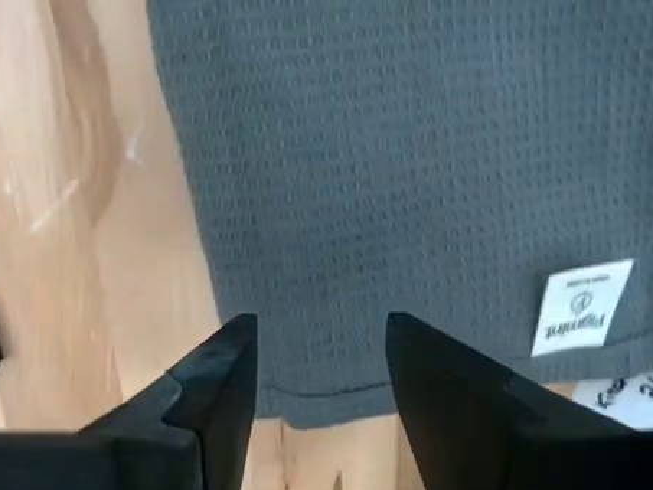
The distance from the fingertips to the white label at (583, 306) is 0.08 m.
